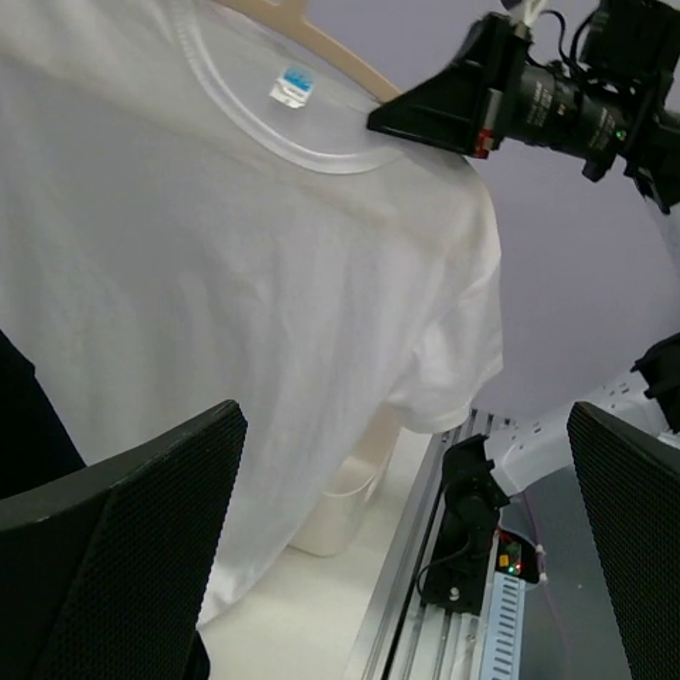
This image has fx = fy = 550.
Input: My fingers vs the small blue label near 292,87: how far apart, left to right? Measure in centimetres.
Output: Taken left-right from the claw, the small blue label near 292,87 is located 8.9 centimetres to the left.
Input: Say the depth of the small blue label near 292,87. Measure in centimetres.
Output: Seen from the camera, the small blue label near 292,87 lies at a depth of 40.3 centimetres.
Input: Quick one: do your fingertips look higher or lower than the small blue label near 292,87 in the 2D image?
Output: In the 2D image, the fingertips appear lower than the small blue label near 292,87.
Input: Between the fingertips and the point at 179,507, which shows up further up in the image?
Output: The fingertips are further up in the image.
